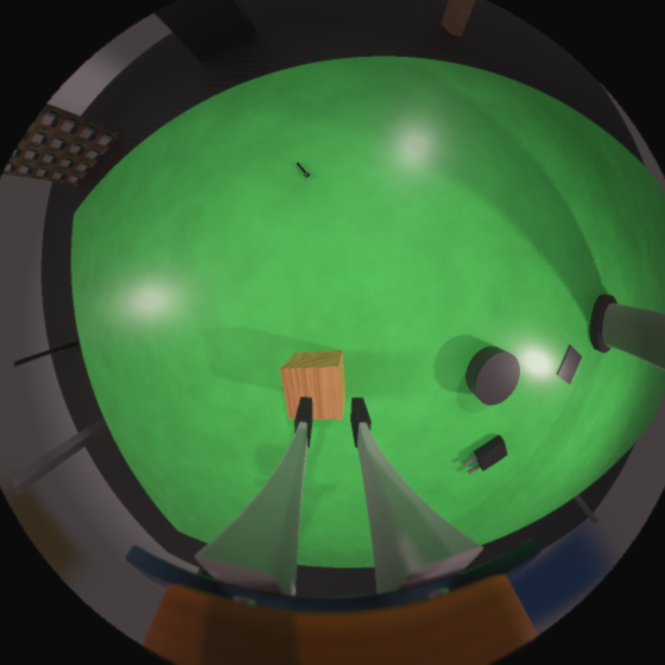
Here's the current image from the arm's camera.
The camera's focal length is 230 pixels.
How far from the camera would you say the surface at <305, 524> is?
11.4 inches
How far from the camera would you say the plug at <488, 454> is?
8.3 inches
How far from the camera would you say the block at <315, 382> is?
7.1 inches
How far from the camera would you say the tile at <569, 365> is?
7.5 inches
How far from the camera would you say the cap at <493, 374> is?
7.3 inches
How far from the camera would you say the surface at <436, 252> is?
7.6 inches
